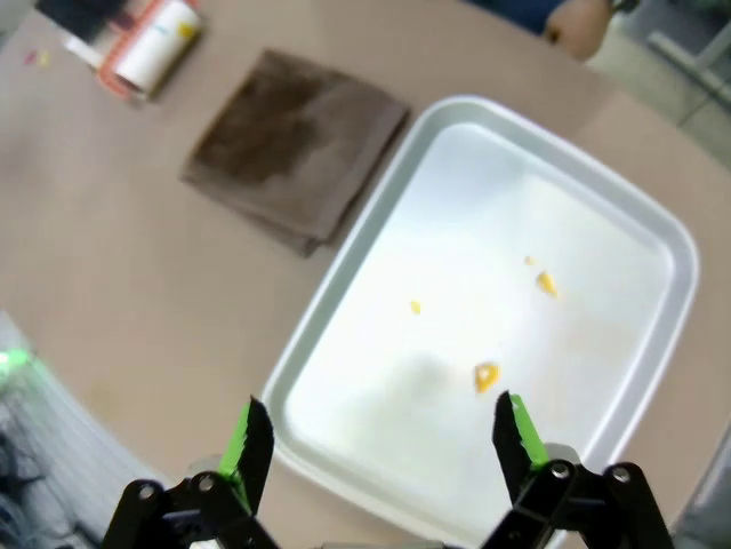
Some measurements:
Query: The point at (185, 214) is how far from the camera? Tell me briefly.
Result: Somewhere near 377 millimeters.
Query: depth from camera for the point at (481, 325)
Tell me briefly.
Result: Maybe 340 millimeters.
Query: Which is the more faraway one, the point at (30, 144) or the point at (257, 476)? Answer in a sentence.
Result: It would be the point at (30, 144).
